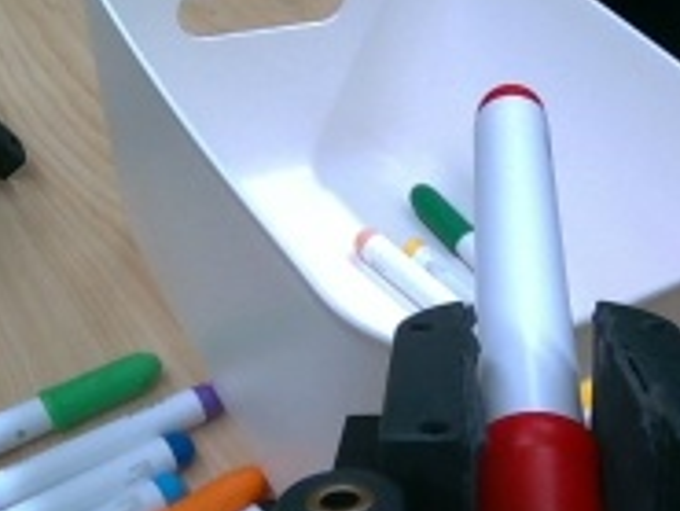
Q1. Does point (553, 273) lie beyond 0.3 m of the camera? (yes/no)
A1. no

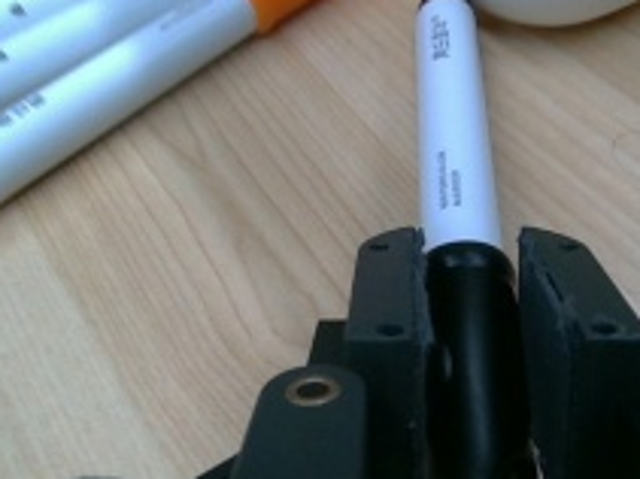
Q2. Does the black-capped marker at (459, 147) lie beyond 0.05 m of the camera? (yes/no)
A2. yes

